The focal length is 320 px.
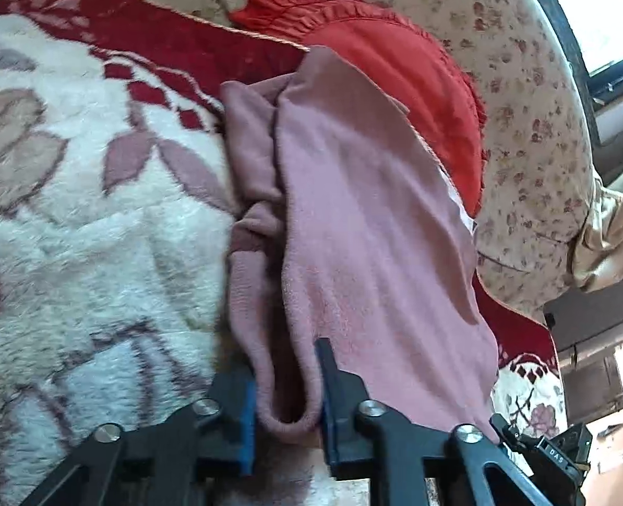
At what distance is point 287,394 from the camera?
10.3 cm

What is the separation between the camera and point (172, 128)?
6.18 inches

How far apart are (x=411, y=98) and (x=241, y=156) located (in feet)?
0.715

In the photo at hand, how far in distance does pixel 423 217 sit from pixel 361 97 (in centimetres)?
11.2

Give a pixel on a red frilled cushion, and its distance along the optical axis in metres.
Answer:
(399, 67), 0.282 metres

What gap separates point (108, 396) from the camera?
7.5cm

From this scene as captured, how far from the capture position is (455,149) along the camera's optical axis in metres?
0.343

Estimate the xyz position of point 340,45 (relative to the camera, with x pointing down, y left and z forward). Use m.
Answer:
(-0.198, -0.032, 0.260)

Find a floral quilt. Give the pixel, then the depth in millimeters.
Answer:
(525, 104), 457 millimeters

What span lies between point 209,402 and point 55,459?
51mm

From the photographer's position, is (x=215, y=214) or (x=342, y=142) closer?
(x=215, y=214)

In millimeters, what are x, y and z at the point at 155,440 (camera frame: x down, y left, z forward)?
(45, 37, 61)

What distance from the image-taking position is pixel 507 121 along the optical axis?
18.96 inches

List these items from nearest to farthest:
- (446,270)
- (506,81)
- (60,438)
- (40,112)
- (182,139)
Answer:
(60,438) → (40,112) → (182,139) → (446,270) → (506,81)

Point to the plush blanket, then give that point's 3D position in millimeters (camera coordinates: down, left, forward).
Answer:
(45,224), at (-11, 87, 79)

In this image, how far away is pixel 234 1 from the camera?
0.900 feet

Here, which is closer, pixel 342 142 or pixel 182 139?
pixel 182 139

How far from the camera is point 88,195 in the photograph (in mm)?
98

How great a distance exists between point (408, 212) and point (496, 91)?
0.400 m

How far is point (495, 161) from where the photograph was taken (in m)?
0.540
